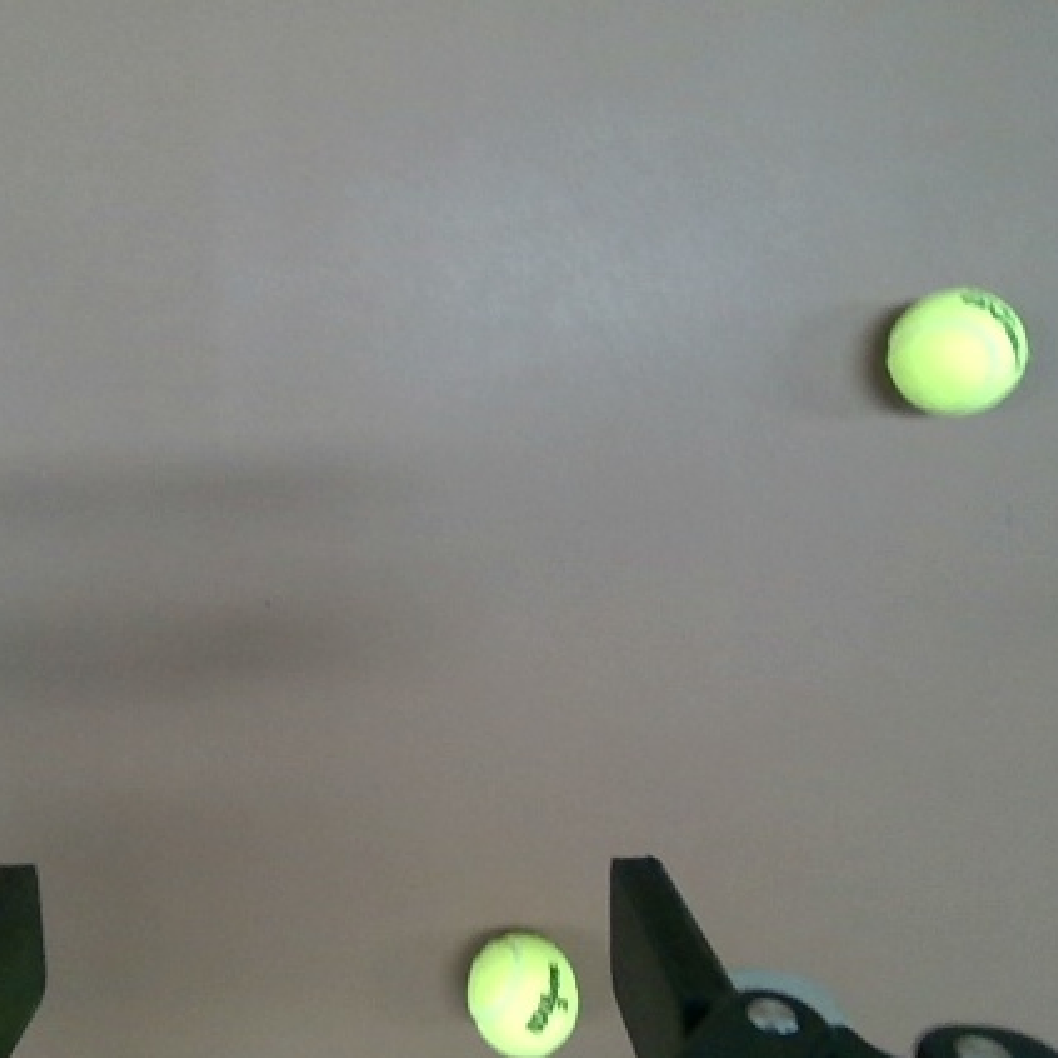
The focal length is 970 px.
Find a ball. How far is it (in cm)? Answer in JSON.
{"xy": [961, 343], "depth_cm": 50.8}
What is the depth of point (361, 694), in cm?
59.9
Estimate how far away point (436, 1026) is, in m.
0.638
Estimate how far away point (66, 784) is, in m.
0.611
